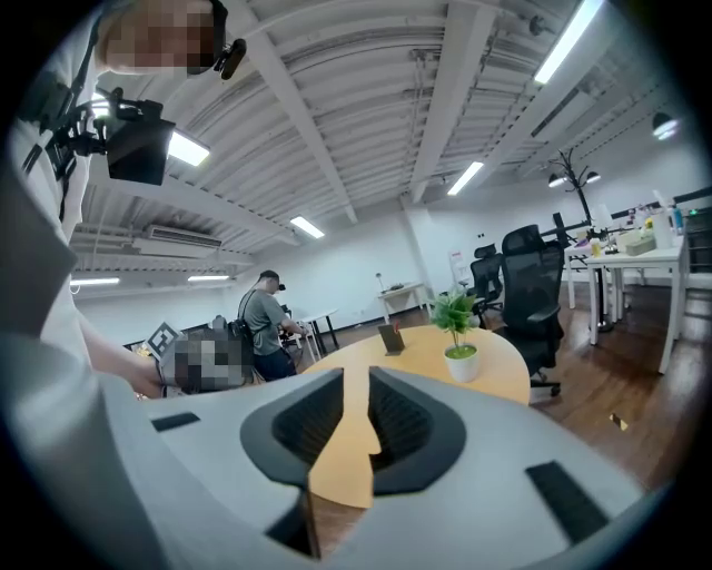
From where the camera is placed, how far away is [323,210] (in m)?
3.687

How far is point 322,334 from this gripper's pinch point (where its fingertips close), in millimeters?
4751

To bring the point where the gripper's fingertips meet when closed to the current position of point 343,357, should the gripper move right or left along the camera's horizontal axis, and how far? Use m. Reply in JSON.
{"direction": "left", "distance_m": 0.064}

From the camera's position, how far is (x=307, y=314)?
4.583 m

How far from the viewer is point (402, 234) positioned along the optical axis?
421.7 cm

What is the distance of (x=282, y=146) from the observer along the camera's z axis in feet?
5.354

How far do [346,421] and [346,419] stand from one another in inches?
0.40

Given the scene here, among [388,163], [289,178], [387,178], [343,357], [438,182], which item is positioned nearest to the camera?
[343,357]

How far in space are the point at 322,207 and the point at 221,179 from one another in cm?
212.3

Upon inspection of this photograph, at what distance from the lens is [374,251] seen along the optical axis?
4316 millimetres

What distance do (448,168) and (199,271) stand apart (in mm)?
7294

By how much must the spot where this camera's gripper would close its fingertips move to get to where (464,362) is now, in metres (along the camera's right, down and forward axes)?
(0.320, 0.174, 0.299)

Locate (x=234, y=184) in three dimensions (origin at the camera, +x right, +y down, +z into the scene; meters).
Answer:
(-1.726, -1.415, 1.891)

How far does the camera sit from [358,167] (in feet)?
8.471

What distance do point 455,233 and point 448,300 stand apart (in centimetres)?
457.8

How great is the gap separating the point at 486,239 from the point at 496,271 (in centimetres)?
270.1

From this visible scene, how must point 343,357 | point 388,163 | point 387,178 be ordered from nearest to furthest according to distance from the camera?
point 343,357 → point 388,163 → point 387,178

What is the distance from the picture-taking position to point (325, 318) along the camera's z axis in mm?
4530

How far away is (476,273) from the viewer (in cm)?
207.2

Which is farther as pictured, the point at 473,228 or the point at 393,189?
the point at 473,228

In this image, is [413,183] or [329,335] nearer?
[413,183]

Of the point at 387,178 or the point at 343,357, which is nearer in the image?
the point at 343,357

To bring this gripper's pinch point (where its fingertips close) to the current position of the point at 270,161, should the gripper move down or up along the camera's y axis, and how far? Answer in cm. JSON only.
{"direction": "up", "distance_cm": 166.5}

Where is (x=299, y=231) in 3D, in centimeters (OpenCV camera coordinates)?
(-150.0, -142.0, 434.0)

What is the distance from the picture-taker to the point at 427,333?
905mm

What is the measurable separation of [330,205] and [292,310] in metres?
3.017

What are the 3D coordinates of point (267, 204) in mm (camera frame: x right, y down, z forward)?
(-1596, -1442, 2706)
